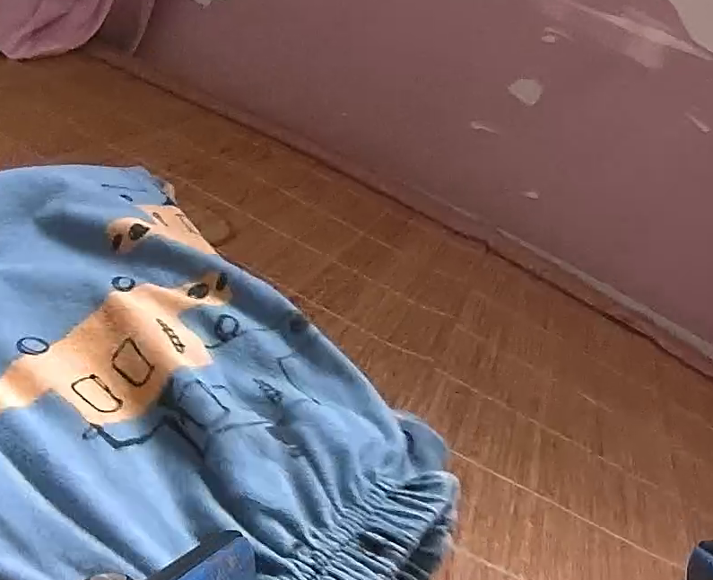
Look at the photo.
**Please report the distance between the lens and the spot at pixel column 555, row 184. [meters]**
Estimated at 0.593 m.

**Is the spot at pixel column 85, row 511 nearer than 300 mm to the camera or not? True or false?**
True

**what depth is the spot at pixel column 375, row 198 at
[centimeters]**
I'd estimate 53.5 cm.

